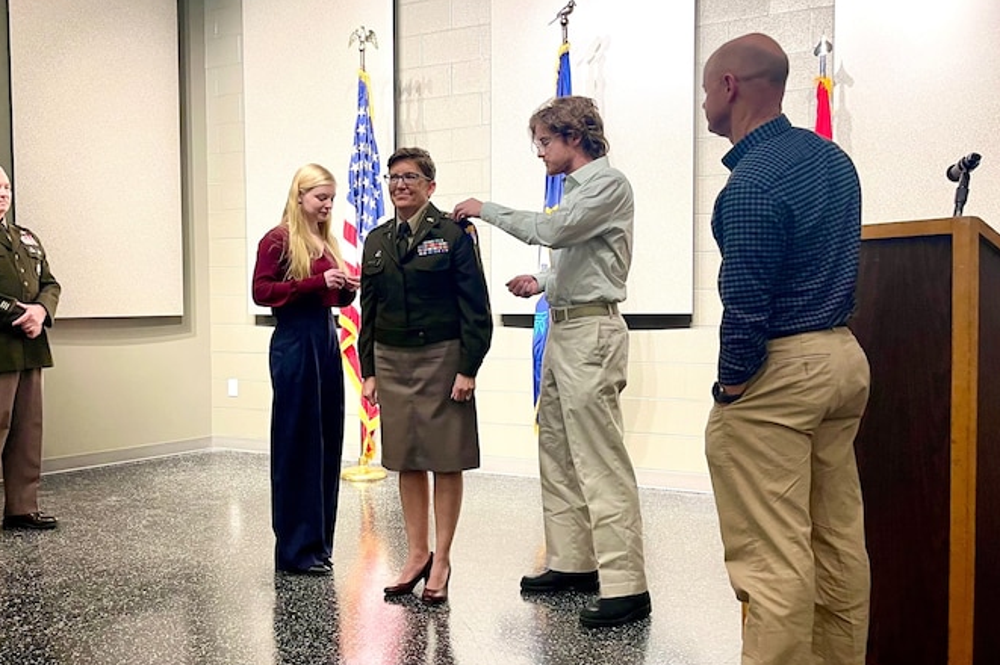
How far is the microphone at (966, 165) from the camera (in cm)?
260.4
